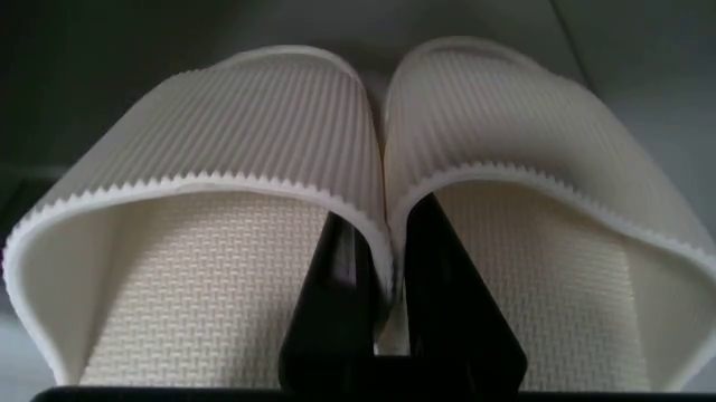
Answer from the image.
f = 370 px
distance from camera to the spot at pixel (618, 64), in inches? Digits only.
8.2
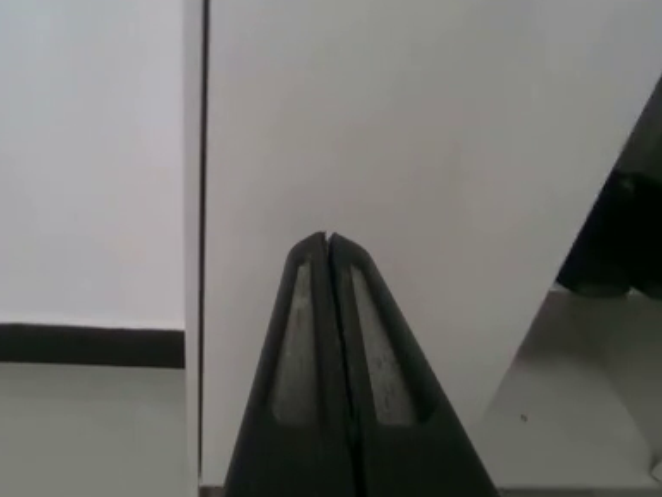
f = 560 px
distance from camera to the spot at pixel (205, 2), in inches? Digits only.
9.1
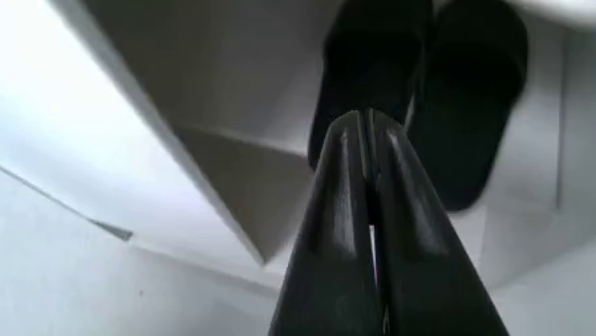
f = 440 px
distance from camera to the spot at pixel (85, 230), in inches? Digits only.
28.1
